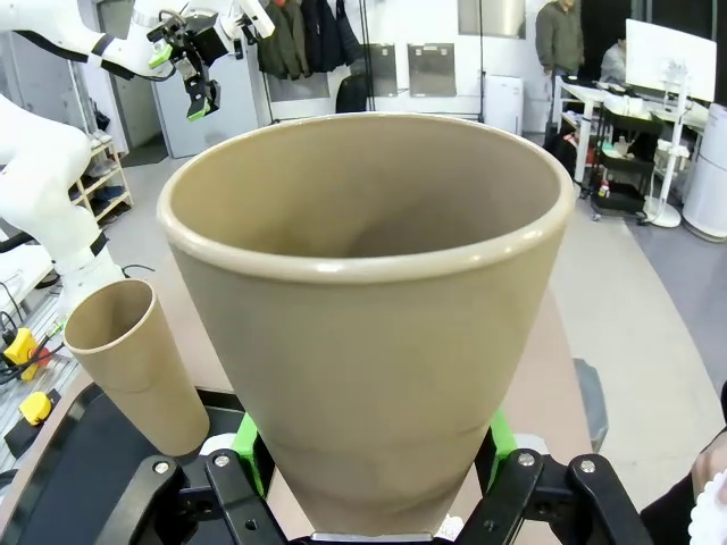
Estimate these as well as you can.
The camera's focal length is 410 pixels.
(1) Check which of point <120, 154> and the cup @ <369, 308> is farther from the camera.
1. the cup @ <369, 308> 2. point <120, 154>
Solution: 2.
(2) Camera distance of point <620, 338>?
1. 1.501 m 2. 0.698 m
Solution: 1.
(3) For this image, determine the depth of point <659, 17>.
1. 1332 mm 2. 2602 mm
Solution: 2.
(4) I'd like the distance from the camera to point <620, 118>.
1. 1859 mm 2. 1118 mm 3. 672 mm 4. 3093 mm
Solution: 1.
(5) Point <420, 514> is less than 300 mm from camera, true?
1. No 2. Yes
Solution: 2.
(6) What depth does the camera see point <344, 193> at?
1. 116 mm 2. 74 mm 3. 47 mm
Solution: 1.
